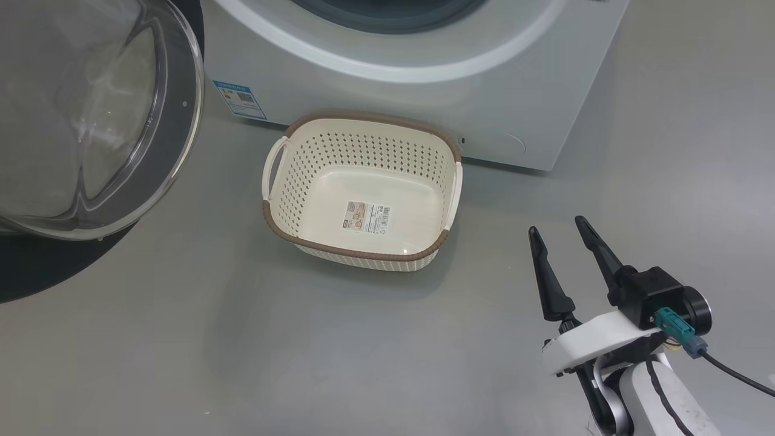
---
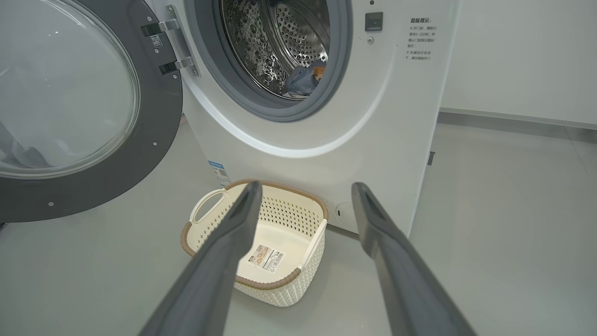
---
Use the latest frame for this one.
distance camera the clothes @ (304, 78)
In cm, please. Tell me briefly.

47.9 centimetres, roughly.

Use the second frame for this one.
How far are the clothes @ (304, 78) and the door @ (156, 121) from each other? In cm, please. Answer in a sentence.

The distance is about 30.9 centimetres.

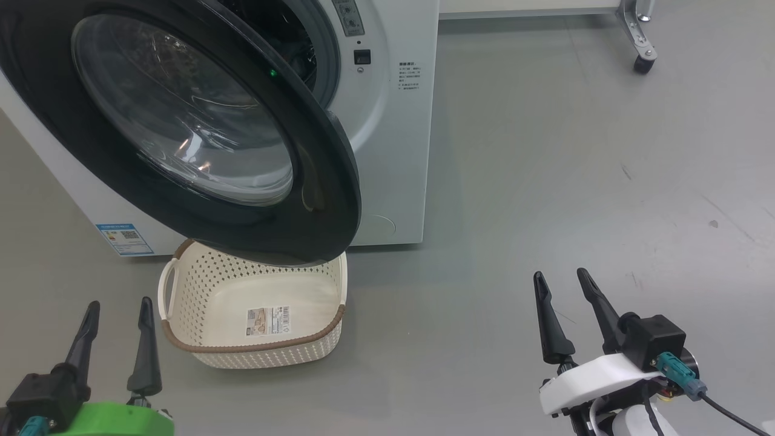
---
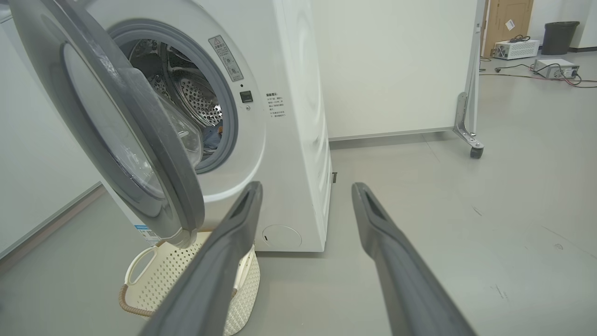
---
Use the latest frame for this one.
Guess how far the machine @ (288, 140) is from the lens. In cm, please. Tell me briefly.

Looks like 44.7 centimetres.

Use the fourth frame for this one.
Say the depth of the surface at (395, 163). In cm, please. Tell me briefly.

Around 95.9 centimetres.

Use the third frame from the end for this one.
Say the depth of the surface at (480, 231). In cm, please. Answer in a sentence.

The surface at (480, 231) sits about 52.1 centimetres away.

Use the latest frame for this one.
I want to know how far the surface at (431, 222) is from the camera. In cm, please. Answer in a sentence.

That's 66.3 centimetres.

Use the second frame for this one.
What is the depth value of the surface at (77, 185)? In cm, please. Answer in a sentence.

It's about 37.2 centimetres away.

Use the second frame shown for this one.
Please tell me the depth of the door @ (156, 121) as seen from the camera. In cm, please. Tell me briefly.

44.6 centimetres from the camera.

